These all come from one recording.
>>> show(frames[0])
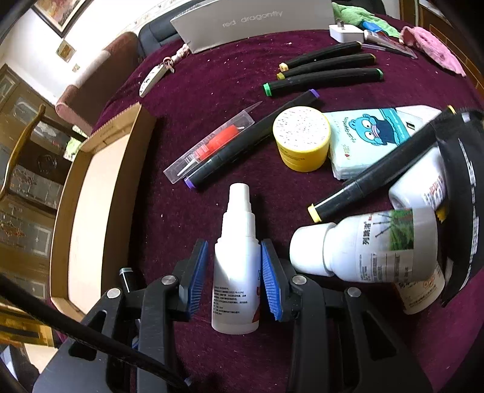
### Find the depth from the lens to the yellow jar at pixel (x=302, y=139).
10.7 cm

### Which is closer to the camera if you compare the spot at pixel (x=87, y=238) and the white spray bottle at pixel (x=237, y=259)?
the white spray bottle at pixel (x=237, y=259)

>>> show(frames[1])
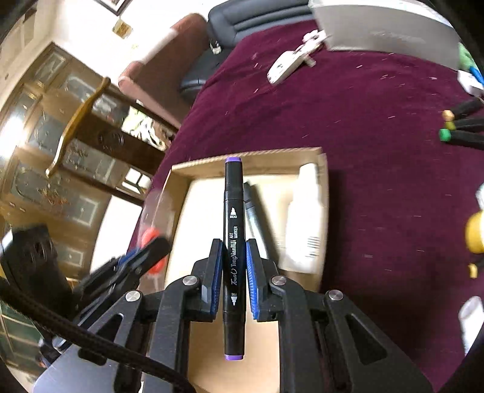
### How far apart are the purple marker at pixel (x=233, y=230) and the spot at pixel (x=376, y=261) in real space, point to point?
12.4 cm

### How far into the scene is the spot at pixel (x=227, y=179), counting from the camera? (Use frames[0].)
15.5 cm

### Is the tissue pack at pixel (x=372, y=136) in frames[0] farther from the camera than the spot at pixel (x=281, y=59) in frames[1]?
no

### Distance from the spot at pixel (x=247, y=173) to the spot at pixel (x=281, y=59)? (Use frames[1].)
21.6 cm

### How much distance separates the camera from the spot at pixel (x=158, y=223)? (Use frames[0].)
16.9 cm

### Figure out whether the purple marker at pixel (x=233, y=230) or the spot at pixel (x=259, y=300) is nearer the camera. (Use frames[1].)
the spot at pixel (x=259, y=300)

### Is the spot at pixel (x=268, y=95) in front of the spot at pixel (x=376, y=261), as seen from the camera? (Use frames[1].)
no

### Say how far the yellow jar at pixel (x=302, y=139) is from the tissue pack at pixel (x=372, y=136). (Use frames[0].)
5.7 cm

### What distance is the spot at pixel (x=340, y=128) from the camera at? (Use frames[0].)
11.2 cm

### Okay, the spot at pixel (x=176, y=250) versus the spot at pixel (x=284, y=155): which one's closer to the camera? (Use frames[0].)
the spot at pixel (x=284, y=155)

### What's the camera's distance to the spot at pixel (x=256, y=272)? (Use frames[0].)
9.8 cm

